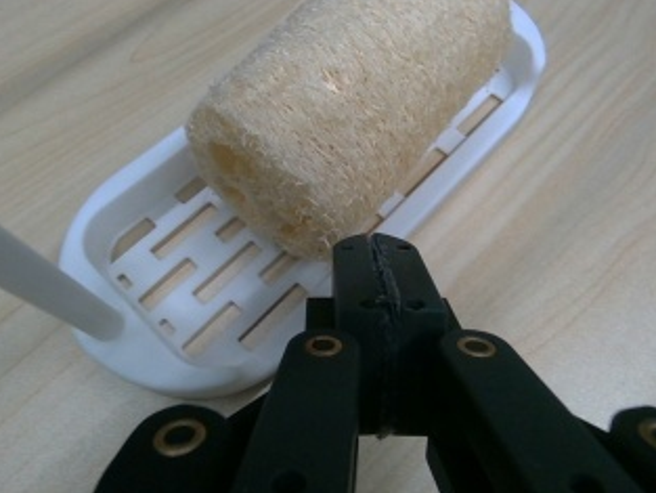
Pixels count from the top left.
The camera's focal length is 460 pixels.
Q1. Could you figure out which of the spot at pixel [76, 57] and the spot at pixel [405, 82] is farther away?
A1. The spot at pixel [76, 57].

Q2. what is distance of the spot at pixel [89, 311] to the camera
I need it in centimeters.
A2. About 9.2 centimeters.

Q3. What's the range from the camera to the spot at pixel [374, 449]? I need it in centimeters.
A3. About 11.1 centimeters.

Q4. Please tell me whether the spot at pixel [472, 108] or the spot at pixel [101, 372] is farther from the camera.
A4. The spot at pixel [472, 108].

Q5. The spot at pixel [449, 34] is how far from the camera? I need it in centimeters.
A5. About 11.1 centimeters.

